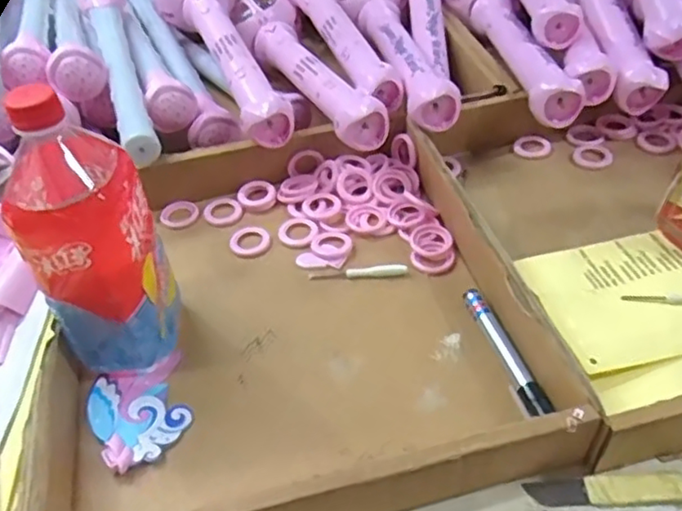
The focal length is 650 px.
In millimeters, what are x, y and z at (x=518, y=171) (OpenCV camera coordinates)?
(180, -85, 661)

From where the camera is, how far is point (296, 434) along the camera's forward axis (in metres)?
0.455

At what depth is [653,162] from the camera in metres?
0.651

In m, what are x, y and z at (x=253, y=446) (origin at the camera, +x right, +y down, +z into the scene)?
(-0.061, 0.134, 0.450)

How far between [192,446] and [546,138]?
468 mm

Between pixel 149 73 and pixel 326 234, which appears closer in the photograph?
pixel 326 234

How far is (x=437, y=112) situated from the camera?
620mm

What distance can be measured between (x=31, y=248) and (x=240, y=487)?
20.5 cm

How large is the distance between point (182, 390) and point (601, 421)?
0.294 m

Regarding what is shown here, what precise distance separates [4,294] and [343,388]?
0.272 meters

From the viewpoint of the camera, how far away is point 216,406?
47.6 cm

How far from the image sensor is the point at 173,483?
0.433 meters

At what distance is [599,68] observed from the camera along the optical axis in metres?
0.620

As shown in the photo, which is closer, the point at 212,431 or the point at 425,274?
the point at 212,431

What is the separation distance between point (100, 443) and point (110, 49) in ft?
1.366

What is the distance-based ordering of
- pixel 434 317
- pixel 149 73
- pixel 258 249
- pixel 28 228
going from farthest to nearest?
1. pixel 149 73
2. pixel 258 249
3. pixel 434 317
4. pixel 28 228

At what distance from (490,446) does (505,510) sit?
5.9 centimetres

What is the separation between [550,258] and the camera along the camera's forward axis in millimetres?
539

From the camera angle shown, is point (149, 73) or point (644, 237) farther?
point (149, 73)

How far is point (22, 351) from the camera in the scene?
1.551 ft

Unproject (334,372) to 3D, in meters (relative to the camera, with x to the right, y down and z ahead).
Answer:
(-0.005, 0.090, 0.494)

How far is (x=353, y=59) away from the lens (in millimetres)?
678

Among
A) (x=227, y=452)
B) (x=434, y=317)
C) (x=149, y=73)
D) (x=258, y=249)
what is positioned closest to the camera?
(x=227, y=452)
